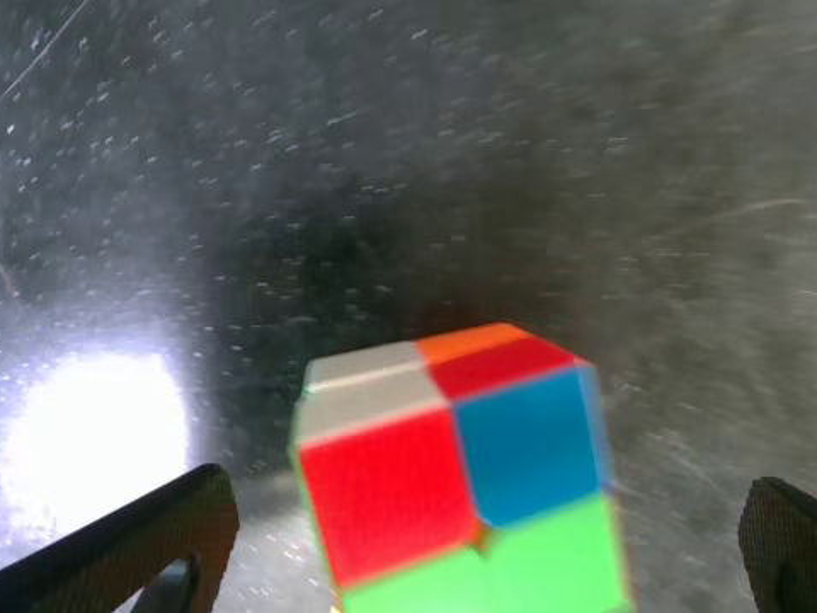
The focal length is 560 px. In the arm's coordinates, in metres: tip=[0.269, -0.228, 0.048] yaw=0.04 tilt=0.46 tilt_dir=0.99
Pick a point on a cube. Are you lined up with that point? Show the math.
Cube: pixel (451, 453)
Where the gripper would land: (490, 483)
Error right in the image ≈ -0.009 m
Error up in the image ≈ 0.008 m
Image right, in the arm's axes = (cos(yaw), sin(yaw)) = (cos(0.04), sin(0.04)) = (0.999, 0.040)
Image up, in the arm's axes = (-sin(yaw), cos(yaw)) = (-0.040, 0.999)
Move = error right × image right + error up × image up = -0.009 × (0.999, 0.040) + 0.008 × (-0.040, 0.999) = (-0.009, 0.008) m
Goal = tip + move = (0.269, -0.228) + (-0.009, 0.008) = (0.260, -0.220) m
Distance to move = √((-0.009)² + 0.008²) = 0.012 m
Lined up (within 0.02 m)? 0.012 < 0.02, so yes
